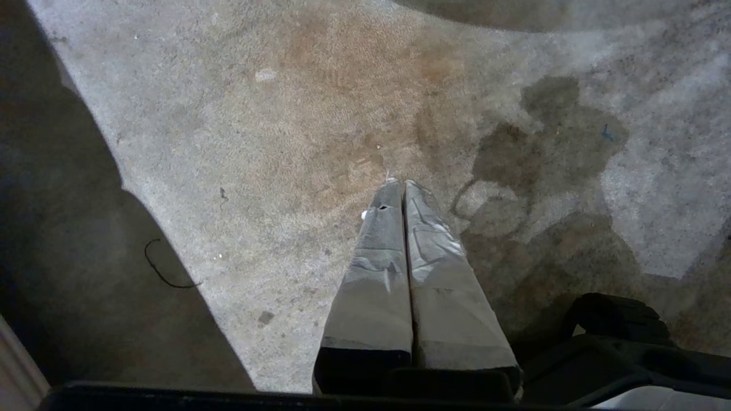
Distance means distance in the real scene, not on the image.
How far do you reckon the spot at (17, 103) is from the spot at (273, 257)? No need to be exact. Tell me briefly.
~39 centimeters
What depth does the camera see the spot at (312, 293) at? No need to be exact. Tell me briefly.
53 centimeters or so.
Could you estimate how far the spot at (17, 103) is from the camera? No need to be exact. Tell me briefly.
Estimated at 49 centimeters.
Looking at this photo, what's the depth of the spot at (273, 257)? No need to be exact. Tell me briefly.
Estimated at 52 centimeters.
